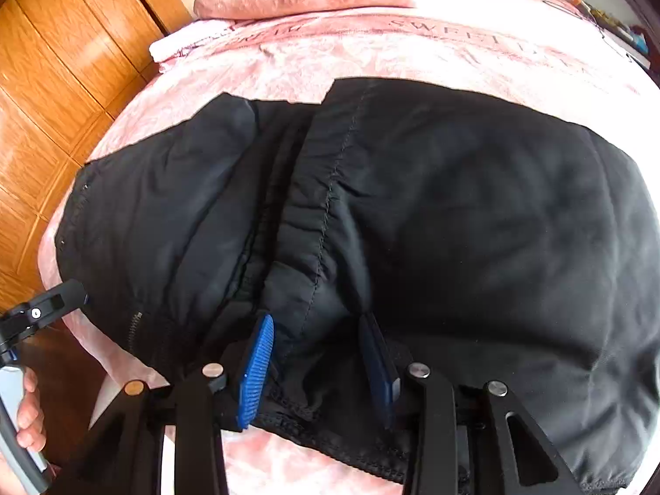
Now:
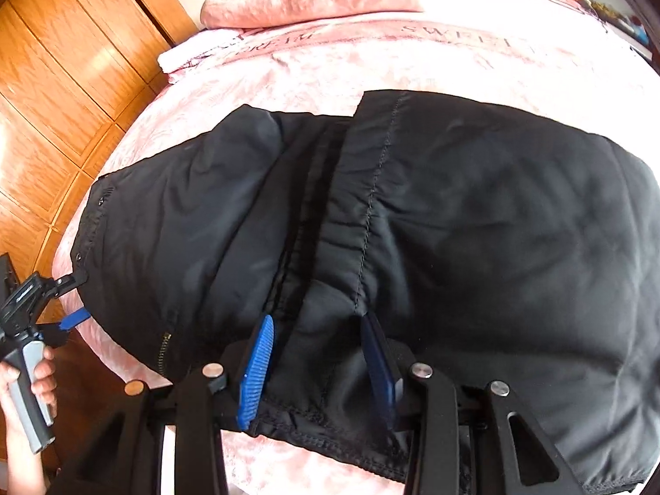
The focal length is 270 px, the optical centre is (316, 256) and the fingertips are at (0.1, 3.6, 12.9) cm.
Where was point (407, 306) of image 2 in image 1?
[366, 289]
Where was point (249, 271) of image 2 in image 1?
[215, 252]
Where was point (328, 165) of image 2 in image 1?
[294, 150]
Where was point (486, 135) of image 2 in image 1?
[453, 120]
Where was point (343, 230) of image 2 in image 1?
[304, 213]
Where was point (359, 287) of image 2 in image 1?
[318, 269]
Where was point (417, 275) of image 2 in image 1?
[375, 259]
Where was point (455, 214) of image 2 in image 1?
[415, 198]
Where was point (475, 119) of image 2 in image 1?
[443, 104]
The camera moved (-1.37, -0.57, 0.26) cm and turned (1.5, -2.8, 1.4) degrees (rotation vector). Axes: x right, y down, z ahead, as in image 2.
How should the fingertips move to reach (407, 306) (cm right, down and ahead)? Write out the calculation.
Match in image 1: (366, 289)
Lens distortion: too large to triangulate
Estimated depth ≈ 11.5 cm
Right of the camera ≈ 4.1 cm
Down from the camera ≈ 2.3 cm
Offset = (right, down, depth) − fingertips = (4.1, 2.3, 11.5) − (0.1, 3.6, 12.9) = (4.0, -1.3, -1.4) cm
Between the fingers? maybe
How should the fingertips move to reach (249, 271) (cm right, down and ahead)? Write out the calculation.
Match in image 1: (215, 252)
Lens distortion: too large to triangulate
Estimated depth ≈ 16.0 cm
Right of the camera = (x − centre x) × depth ÷ focal length = (249 − 316) × 16.0 ÷ 270 = -4.0 cm
Down from the camera = (y − centre y) × depth ÷ focal length = (271 − 256) × 16.0 ÷ 270 = 0.9 cm
Offset = (right, down, depth) − fingertips = (-4.0, 0.9, 16.0) − (0.1, 3.6, 12.9) = (-4.1, -2.7, 3.1) cm
Between the fingers? no
